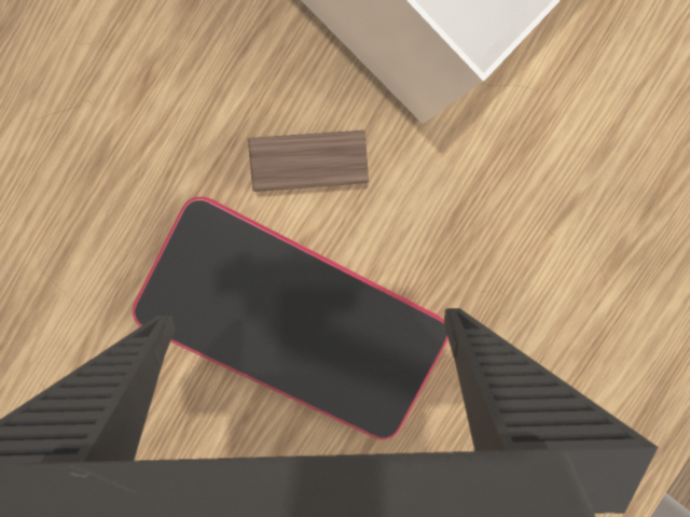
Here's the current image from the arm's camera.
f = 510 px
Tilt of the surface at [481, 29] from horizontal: 0°
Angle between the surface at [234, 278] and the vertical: 90°
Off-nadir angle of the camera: 7°
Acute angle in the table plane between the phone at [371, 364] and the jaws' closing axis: 29°
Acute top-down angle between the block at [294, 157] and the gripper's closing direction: 3°
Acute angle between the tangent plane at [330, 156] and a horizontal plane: 0°
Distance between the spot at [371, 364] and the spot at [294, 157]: 4.6 in
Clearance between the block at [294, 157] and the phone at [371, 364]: 0.5 in
